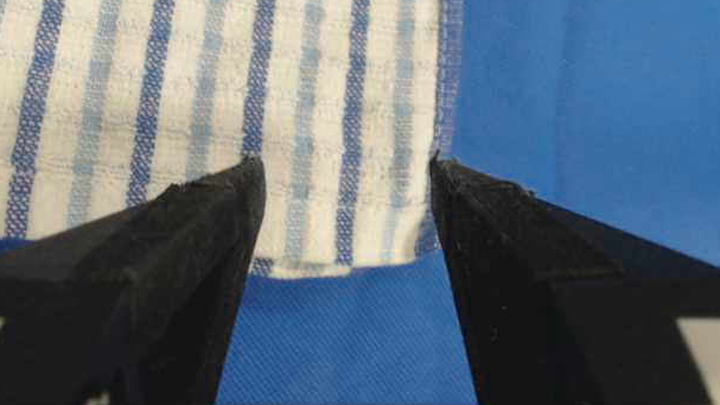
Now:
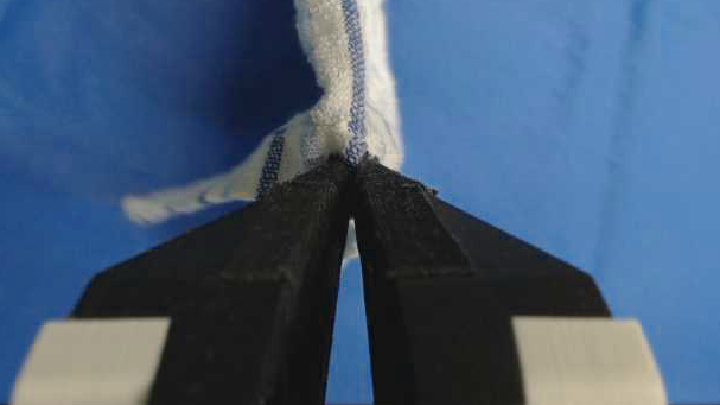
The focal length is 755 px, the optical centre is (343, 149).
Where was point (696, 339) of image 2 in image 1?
[699, 116]
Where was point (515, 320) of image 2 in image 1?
on the gripper
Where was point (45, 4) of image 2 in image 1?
out of view
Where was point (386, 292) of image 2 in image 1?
on the gripper
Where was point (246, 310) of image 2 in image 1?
on the gripper
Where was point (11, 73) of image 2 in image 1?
out of view
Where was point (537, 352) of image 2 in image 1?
on the gripper
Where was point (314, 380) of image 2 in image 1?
on the gripper
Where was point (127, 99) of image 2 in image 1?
out of view
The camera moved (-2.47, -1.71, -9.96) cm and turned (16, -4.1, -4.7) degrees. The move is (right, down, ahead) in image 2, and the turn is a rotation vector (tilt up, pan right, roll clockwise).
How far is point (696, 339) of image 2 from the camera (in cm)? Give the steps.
Match in image 1: (699, 116)
Lens distortion: small
With the camera's turn undone = (699, 116) rotated by (-16, 4.1, 4.7) degrees = (774, 367)
Shift in x = 774 − 696 = 78 px
Pixels from centre = 774 − 343 = 431 px
Depth = (focal length × move right − pixels from centre × move ahead) / shift = (755 × (-2.47) − 431 × (-9.96)) / 78 = (-1864.85 − (-4292.76)) / 78 = 2427.91 / 78 = 31.1 cm
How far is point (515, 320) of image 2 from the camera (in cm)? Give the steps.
Match in image 1: it moves with the camera, so can't triangulate
Depth by eye ≈ 8.0 cm
